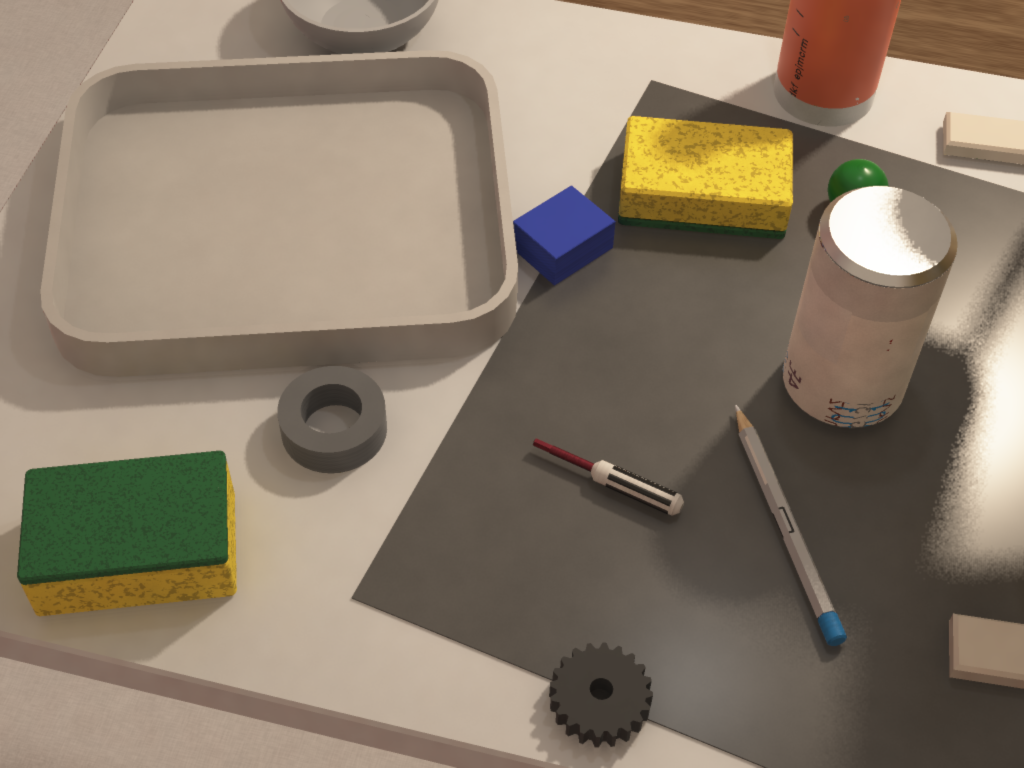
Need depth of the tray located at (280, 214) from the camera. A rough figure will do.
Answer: 35in
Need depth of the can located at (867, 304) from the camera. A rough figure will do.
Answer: 28in
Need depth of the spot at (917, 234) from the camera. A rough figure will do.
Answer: 28in
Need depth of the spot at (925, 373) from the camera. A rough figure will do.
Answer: 32in
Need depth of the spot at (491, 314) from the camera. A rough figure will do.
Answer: 32in
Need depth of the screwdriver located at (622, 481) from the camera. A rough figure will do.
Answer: 30in
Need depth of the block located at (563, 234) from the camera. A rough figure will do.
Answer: 33in
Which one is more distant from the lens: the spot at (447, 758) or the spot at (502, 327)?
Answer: the spot at (502, 327)
